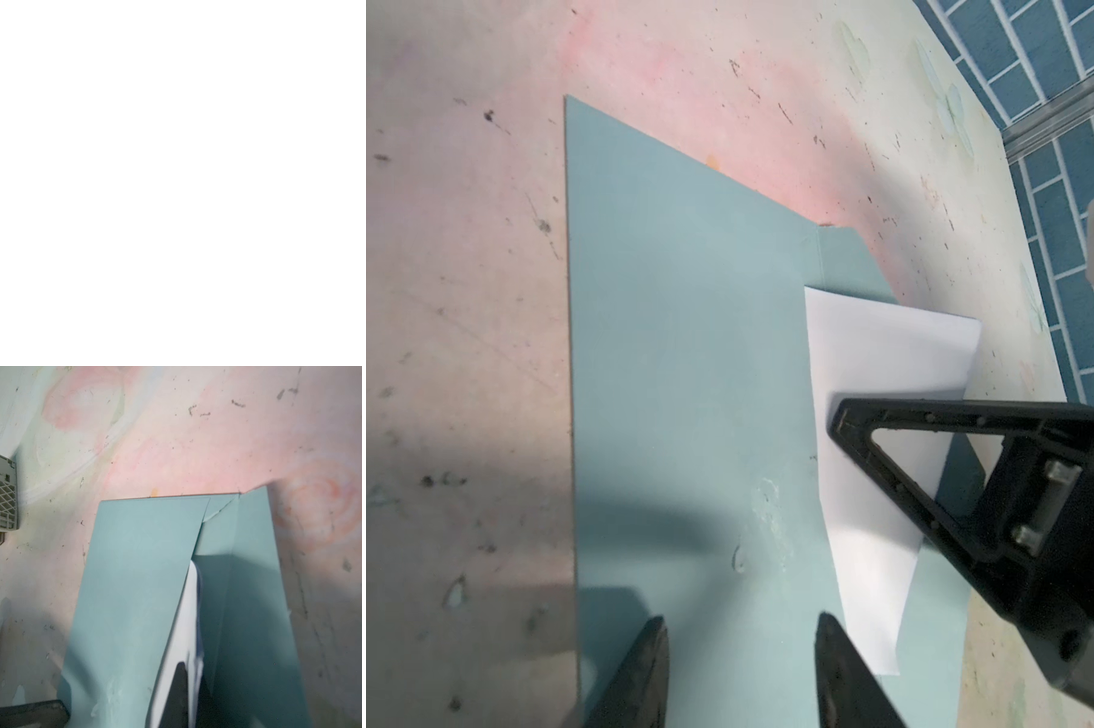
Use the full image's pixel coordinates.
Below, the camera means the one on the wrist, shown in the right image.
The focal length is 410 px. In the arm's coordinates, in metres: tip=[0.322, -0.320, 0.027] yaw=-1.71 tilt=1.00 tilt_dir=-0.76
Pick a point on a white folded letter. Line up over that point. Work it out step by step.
White folded letter: pixel (883, 352)
Going straight down, the gripper lands at: (691, 624)
Error right in the image ≈ 0.078 m
Error up in the image ≈ 0.086 m
Image right, in the arm's axes = (cos(yaw), sin(yaw)) = (cos(-1.71), sin(-1.71)) = (-0.139, -0.990)
Image up, in the arm's axes = (-sin(yaw), cos(yaw)) = (0.990, -0.139)
Move = error right · image right + error up · image up = 0.078 · (-0.139, -0.990) + 0.086 · (0.990, -0.139) = (0.074, -0.089) m
New position = tip + move = (0.322, -0.320) + (0.074, -0.089) = (0.396, -0.409) m
Length of the move = √(0.074² + (-0.089)²) = 0.116 m
Lined up before moving (within 0.02 m)? 0.116 ≥ 0.02, so no
